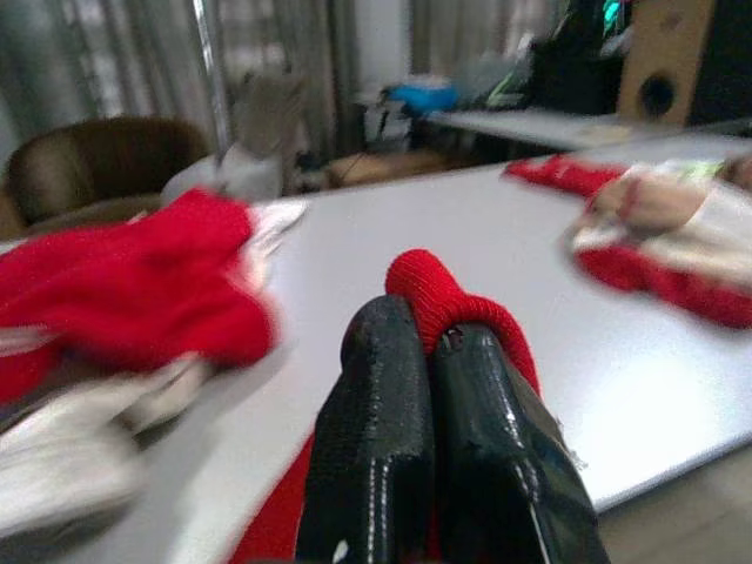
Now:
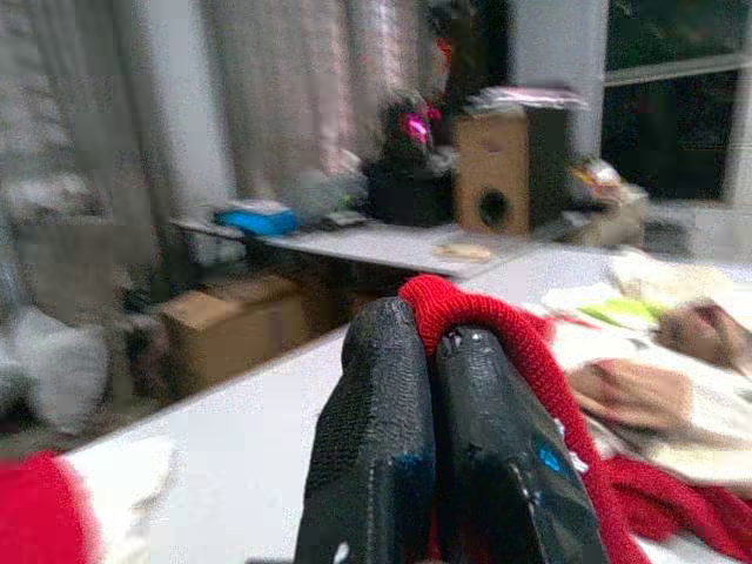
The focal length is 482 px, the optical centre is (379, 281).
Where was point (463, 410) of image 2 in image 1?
on the gripper
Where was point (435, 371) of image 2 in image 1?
on the gripper
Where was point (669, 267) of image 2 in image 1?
out of view
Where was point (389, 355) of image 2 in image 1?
on the gripper
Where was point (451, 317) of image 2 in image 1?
on the gripper
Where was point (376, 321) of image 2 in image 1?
on the gripper
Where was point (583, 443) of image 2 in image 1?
on the gripper
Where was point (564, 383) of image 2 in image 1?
on the gripper
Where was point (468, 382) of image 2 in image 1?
on the gripper
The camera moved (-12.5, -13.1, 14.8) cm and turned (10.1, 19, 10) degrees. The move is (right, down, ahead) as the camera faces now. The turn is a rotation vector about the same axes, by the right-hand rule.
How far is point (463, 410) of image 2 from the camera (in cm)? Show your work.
Same point in image 1: it moves with the camera, so can't triangulate
Depth ≈ 6.4 cm
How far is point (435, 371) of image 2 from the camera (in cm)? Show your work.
Same point in image 1: it moves with the camera, so can't triangulate
Depth ≈ 7.9 cm
